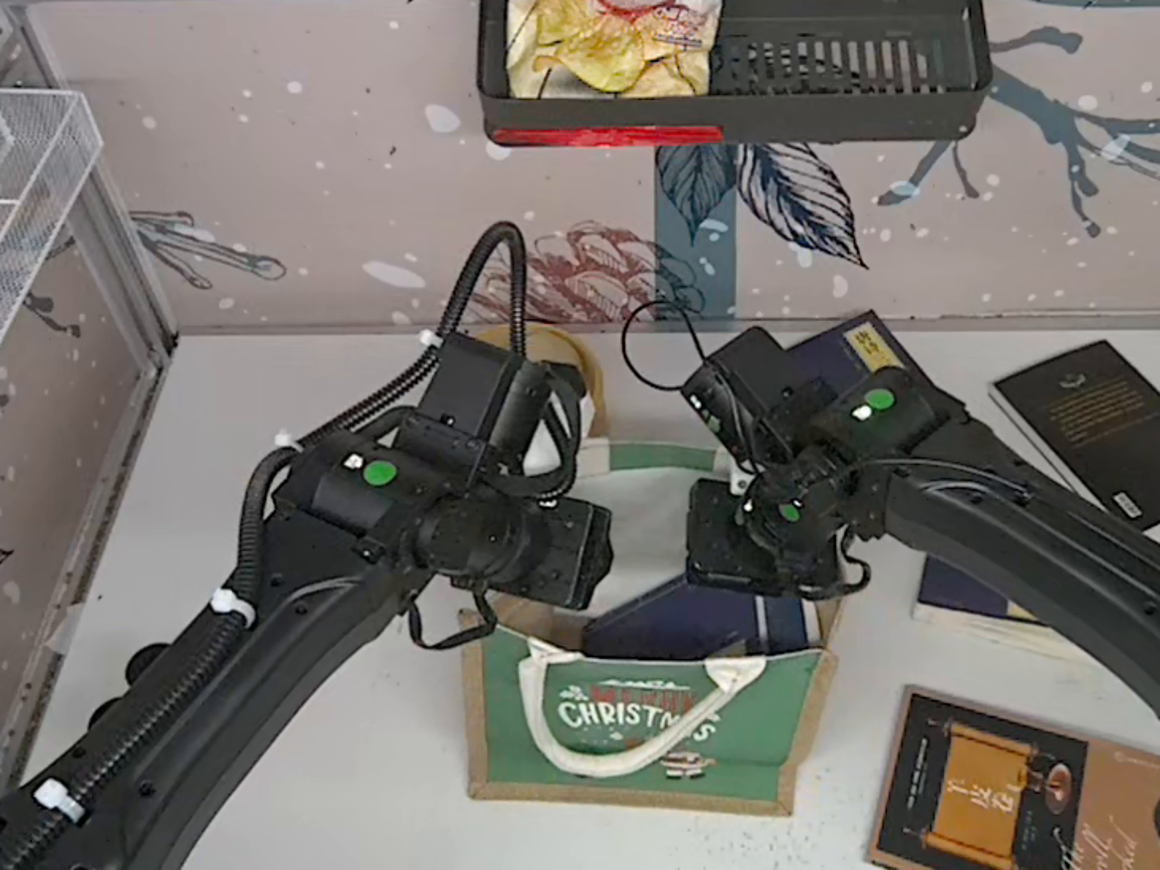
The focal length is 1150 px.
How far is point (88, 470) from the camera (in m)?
1.168
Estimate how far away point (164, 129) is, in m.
1.091
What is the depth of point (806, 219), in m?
1.190
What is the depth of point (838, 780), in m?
0.913
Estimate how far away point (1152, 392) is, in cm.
116.9
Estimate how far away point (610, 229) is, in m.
1.204
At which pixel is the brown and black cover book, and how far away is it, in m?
(1014, 812), 0.878 m
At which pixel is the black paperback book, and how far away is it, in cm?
(1092, 396), 115.0 cm
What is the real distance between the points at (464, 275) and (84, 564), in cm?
68.3
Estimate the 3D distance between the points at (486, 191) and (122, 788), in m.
0.803
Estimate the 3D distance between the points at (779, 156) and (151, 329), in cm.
68.9
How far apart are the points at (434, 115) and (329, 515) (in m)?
0.647
